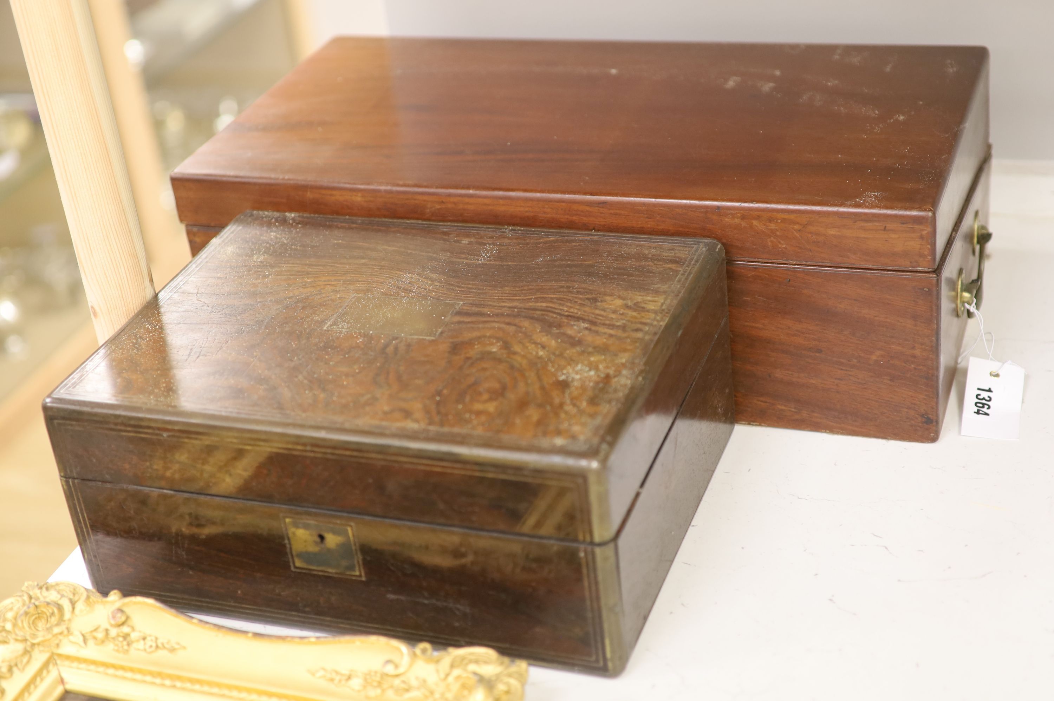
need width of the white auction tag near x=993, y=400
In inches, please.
The span of the white auction tag near x=993, y=400 from edge to edge is 1.1 in.
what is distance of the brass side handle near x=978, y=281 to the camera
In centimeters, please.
From where the picture was taken, the brass side handle near x=978, y=281 is about 98.0 cm away.
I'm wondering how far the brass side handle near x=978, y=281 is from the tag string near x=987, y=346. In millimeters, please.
The actual distance between the tag string near x=987, y=346 and the brass side handle near x=978, y=281 is close to 56 mm.
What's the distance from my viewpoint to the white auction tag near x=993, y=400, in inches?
In camera coordinates, the white auction tag near x=993, y=400 has a depth of 38.1 in.
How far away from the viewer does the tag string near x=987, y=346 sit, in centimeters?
The tag string near x=987, y=346 is at a depth of 102.2 cm.
